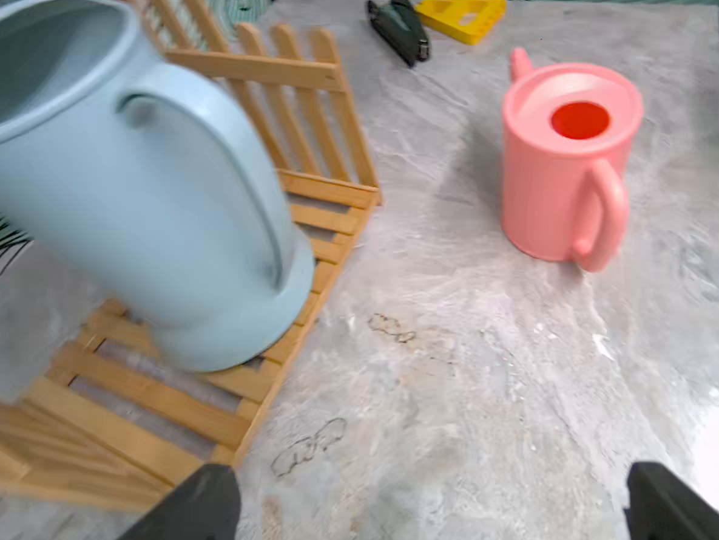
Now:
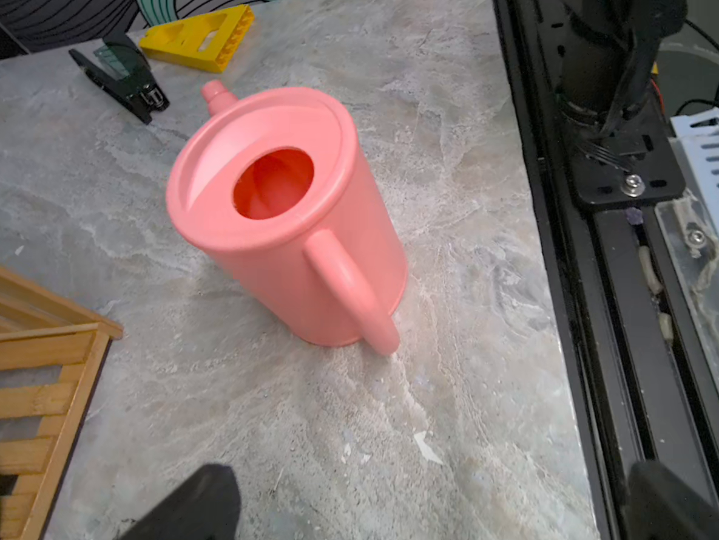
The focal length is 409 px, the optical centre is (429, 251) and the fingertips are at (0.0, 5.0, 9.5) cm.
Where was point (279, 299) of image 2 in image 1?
[532, 206]
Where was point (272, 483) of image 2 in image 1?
[481, 327]
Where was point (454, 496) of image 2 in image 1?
[618, 382]
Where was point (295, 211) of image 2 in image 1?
[592, 141]
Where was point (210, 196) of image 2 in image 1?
[535, 114]
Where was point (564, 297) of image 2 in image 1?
out of view
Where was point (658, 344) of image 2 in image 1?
out of view
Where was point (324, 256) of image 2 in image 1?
[606, 176]
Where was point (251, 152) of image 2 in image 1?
[567, 98]
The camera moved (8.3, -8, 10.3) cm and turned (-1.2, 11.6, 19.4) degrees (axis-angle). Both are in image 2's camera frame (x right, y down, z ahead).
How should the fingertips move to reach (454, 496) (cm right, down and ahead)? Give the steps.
Same point in image 1: (618, 382)
Lens distortion: small
With the camera's turn undone = (618, 382) rotated by (1.2, -11.6, -19.4) degrees = (554, 312)
Shift in y = 312 - 496 = -184 px
Pixels from centre = 312 - 251 = 61 px
Depth = (focal length * move down - pixels from centre * move ahead) / shift = (409 * (-8) - 61 * 10.3) / (-184) = (-3272 - 628.3) / (-184) = -3900.3 / (-184) = 21.2 cm
Right of the camera ≈ 1.3 cm
Down from the camera ≈ 11.9 cm
Offset = (right, down, depth) - fingertips = (1.3, 11.9, 21.2) - (0.0, 5.0, 9.5) = (1.3, 6.9, 11.7) cm
Between the fingers? no
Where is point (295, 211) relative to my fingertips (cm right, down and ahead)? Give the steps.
Same point in image 1: (592, 141)
Lens distortion: small
With the camera's turn undone = (592, 141) rotated by (1.2, -11.6, -19.4) degrees = (460, 105)
Shift in x = 460 - 295 = 165 px
Pixels from centre = 460 - 429 = 31 px
Depth = (focal length * move right - pixels from centre * move ahead) / shift = (409 * 8.3 - 31 * 10.3) / 165 = (3394.7 - 319.3) / 165 = 3075.4 / 165 = 18.6 cm
Right of the camera = (x - centre x) * depth / focal length = (295 - 429) * 18.6 / 409 = -6.1 cm
Down from the camera = (y - centre y) * depth / focal length = (211 - 251) * 18.6 / 409 = -1.8 cm
Offset = (right, down, depth) - fingertips = (-6.1, -1.8, 18.6) - (0.0, 5.0, 9.5) = (-6.1, -6.8, 9.1) cm
Between the fingers? no
